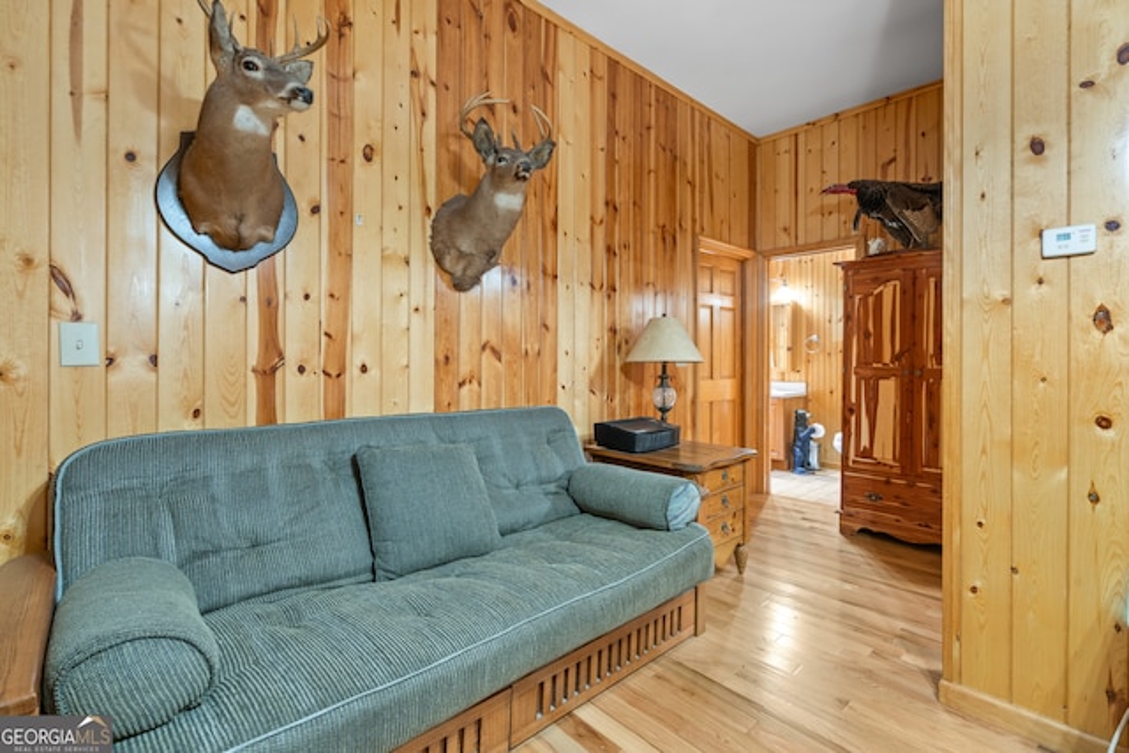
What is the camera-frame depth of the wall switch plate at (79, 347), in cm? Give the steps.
Opposite edges: (80, 321), (80, 366)
True span across the line of sight ≈ 13.5 cm
Apparent span = 366 - 321 = 45 px
Focal length ≈ 530 px
Depth = focal length · true span / apparent span = 530 · 13.5 / 45 = 159.0 cm
